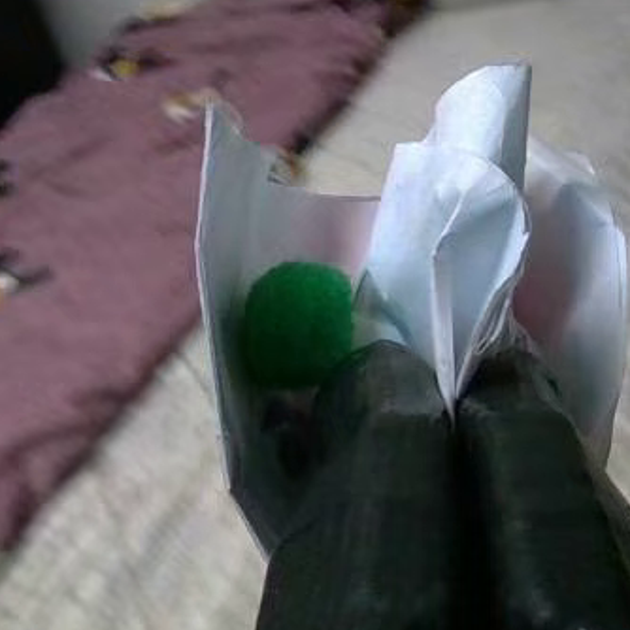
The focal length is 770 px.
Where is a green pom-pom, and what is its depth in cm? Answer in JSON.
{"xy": [298, 306], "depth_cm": 9.8}
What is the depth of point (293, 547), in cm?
6.4
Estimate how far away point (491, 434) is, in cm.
7.1
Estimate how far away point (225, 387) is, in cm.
9.3
